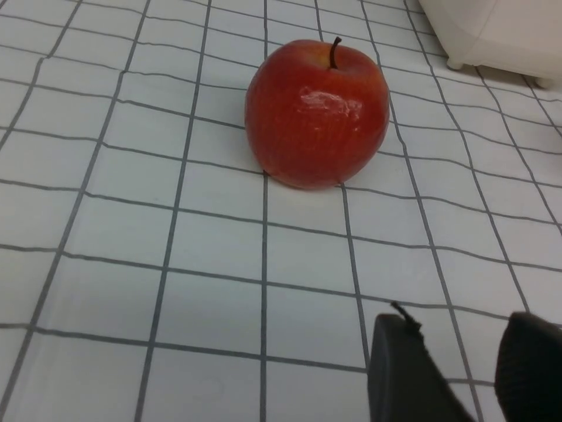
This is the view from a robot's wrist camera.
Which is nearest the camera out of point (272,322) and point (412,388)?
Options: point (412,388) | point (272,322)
point (412,388)
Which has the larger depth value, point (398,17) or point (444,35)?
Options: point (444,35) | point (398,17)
point (398,17)
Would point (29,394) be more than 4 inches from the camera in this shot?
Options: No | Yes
Yes
